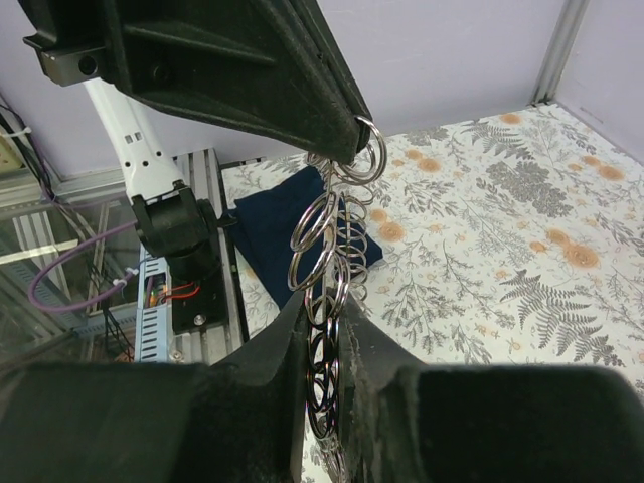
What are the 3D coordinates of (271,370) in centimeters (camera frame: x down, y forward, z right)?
(2.3, 7.1, -1.0)

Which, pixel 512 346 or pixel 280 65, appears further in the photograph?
pixel 512 346

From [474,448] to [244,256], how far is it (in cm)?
55.2

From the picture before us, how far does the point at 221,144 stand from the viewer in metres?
0.77

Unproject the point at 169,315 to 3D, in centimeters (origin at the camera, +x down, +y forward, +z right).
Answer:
(9.1, 51.4, -20.4)

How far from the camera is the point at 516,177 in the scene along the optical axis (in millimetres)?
666

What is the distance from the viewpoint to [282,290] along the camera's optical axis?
0.52 meters

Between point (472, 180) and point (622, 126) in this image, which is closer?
point (472, 180)

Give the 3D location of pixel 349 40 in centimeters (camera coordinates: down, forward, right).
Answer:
(-36.3, 69.3, 4.3)

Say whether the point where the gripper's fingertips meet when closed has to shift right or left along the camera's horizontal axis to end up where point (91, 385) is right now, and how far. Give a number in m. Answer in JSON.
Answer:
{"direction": "left", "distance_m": 0.019}

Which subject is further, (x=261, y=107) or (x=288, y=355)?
(x=261, y=107)

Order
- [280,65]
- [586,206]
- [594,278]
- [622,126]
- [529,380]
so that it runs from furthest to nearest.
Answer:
[622,126] > [586,206] > [594,278] > [280,65] > [529,380]

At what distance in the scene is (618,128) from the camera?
28.63 inches

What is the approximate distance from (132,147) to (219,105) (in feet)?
1.11

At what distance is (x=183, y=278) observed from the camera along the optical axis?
0.53 m

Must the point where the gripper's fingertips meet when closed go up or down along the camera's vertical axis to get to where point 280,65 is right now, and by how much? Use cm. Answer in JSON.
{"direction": "up", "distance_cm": 7.1}

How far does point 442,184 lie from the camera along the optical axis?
26.13 inches

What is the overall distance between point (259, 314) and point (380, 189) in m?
0.30

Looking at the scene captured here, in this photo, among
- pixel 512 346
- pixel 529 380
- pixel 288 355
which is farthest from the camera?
pixel 512 346

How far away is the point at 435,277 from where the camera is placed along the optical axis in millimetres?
535

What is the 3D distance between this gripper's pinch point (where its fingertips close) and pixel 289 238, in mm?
413

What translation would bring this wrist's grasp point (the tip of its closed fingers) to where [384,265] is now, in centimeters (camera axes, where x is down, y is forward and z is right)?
(0.8, 40.3, 8.4)

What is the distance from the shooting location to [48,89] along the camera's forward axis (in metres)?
0.61

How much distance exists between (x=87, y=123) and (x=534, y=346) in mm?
762

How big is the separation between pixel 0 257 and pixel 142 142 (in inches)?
16.70

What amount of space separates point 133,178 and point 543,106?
805mm

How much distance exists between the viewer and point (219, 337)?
1.606 ft
